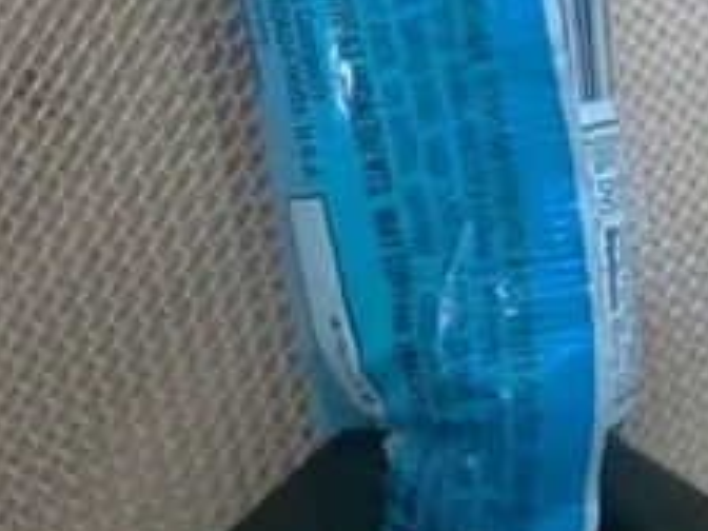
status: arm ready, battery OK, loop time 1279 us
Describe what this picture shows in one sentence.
A shiny blue wrapped package with printed text lies on a beige woven surface, with dark gripper tips at the bottom edge.
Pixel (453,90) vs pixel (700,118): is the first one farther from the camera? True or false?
False.
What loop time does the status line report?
1279 us
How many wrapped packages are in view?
Just one
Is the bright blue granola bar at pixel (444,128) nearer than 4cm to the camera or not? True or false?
False.
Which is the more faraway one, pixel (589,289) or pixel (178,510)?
pixel (178,510)
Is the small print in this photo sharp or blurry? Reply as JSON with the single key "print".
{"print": "blurry"}
